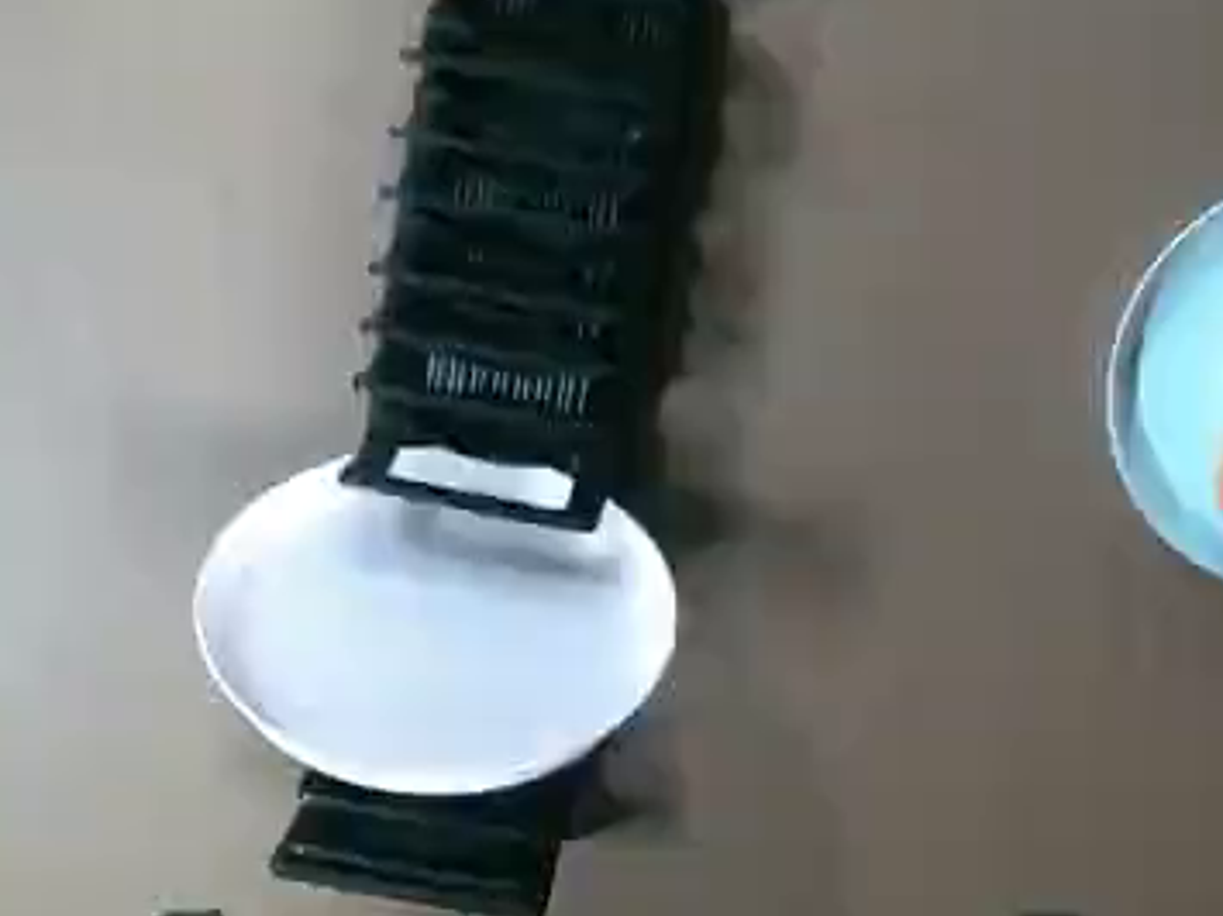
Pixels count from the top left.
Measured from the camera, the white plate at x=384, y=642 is 20.9 inches away.
